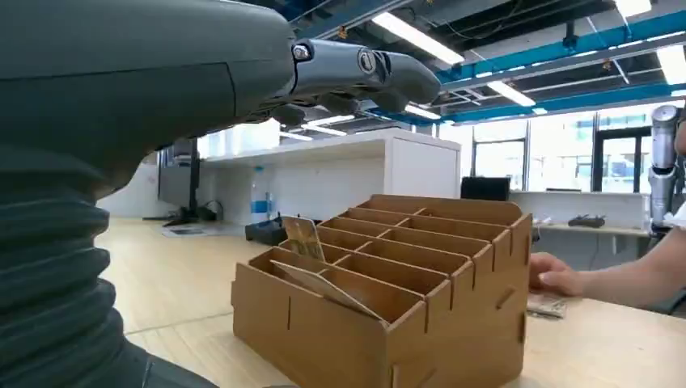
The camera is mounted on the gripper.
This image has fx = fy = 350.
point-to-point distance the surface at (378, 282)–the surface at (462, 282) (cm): 5
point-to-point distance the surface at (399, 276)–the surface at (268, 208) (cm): 93
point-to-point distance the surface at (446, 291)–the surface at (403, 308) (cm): 3
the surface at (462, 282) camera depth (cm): 22
